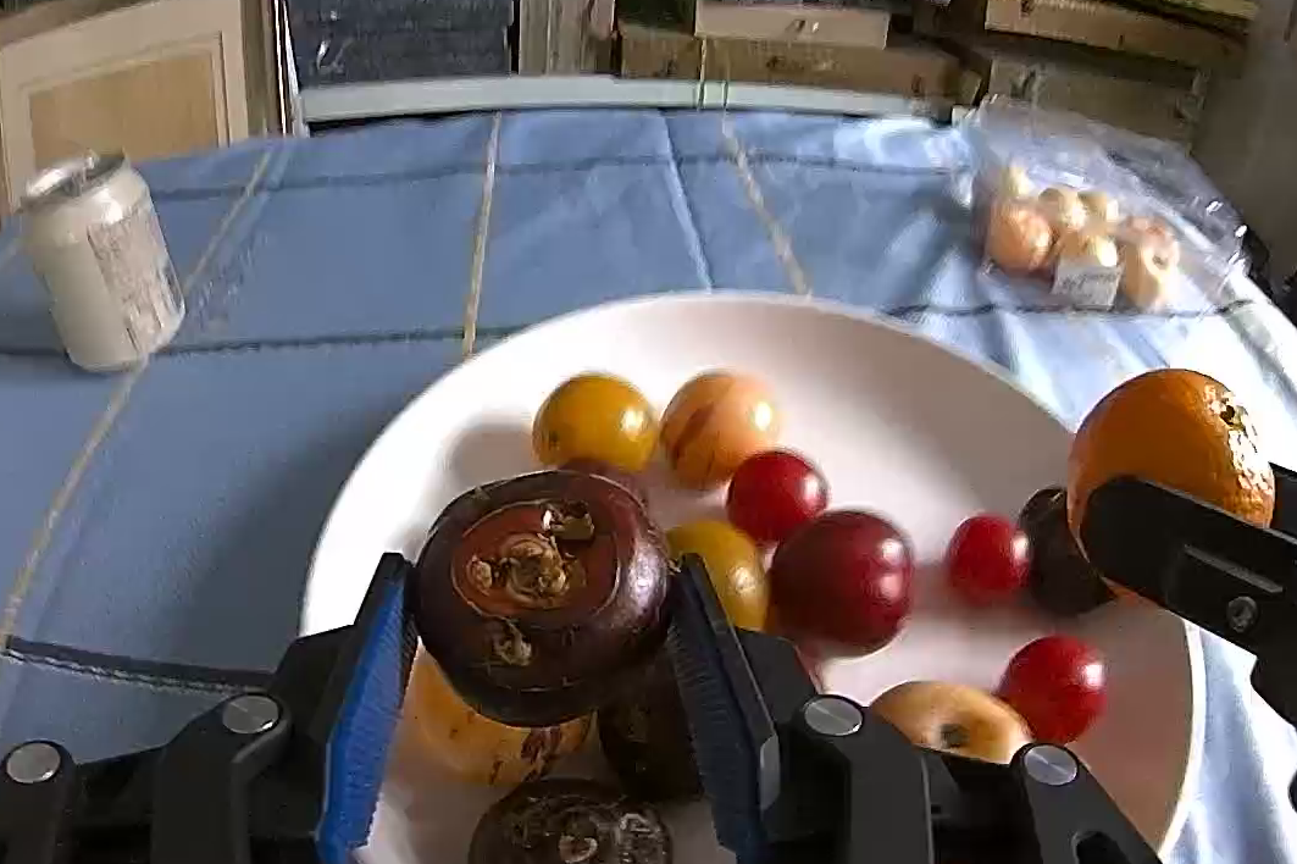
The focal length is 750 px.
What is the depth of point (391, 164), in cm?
45.9
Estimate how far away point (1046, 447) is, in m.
0.22
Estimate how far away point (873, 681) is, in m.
0.19
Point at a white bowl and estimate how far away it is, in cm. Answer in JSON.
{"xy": [892, 341], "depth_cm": 26.2}
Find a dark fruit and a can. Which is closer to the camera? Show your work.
Dark fruit: pixel (541, 596), depth ≈ 10.5 cm
Can: pixel (103, 267), depth ≈ 27.8 cm
Depths: 10.5 < 27.8
Answer: dark fruit
